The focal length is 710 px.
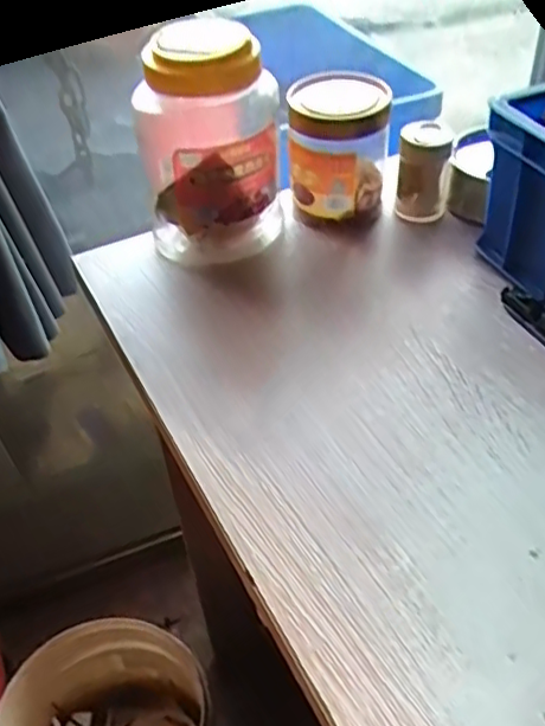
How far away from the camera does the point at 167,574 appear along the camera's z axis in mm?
1203

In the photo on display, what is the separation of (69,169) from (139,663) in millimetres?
729

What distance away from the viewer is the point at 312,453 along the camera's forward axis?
0.453 metres

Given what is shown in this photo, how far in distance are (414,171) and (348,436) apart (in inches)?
11.10

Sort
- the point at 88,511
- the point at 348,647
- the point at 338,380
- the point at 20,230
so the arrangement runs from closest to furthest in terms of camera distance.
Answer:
the point at 348,647 < the point at 338,380 < the point at 20,230 < the point at 88,511

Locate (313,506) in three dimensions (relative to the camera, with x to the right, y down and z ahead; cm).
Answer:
(2.5, 8.7, 42.3)

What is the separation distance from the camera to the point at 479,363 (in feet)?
1.671

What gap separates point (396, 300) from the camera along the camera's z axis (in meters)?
0.570

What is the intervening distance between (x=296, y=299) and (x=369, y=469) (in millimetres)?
255

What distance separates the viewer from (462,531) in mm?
406

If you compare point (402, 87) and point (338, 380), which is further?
point (402, 87)

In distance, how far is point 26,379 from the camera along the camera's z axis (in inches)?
46.08

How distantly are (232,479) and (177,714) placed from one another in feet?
2.265

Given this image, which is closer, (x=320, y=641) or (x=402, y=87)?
(x=320, y=641)

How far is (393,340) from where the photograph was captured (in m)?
0.525

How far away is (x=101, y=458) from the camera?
4.555 feet

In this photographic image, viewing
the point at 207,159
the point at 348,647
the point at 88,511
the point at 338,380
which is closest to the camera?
the point at 348,647

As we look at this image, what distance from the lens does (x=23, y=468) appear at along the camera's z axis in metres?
1.319

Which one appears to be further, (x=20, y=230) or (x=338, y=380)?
(x=20, y=230)

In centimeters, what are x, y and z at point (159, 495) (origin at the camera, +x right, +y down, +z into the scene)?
(-24.8, 29.1, 153.4)

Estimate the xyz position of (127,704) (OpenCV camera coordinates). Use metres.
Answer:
(-0.210, 0.493, 0.993)

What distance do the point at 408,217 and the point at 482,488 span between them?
0.319 meters

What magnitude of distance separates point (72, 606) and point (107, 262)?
760mm
